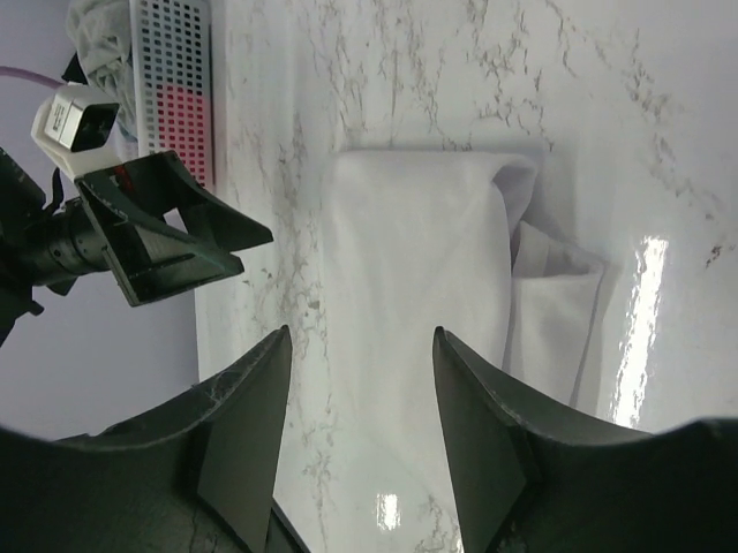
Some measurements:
how far apart the point at <413, 377> and the point at <277, 135>
Report lengths in inches.
Close to 12.6 in.
If you measured straight from the point at <376, 22> to the point at <287, 280> with a ruler, what would you get? Report lengths in inches.
About 10.6 in apart.
Report the point-to-point distance between the point at <547, 125> and the point at <506, 236>. Report lengths in inches.
About 2.4 in, straight-line.
